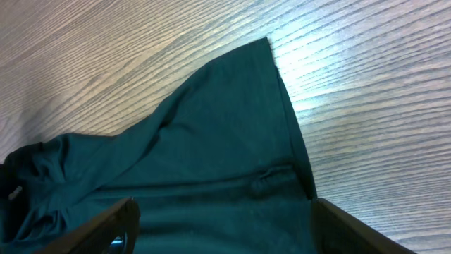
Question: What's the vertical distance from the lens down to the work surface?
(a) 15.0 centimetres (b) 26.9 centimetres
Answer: b

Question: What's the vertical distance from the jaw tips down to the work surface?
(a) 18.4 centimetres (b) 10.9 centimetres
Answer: a

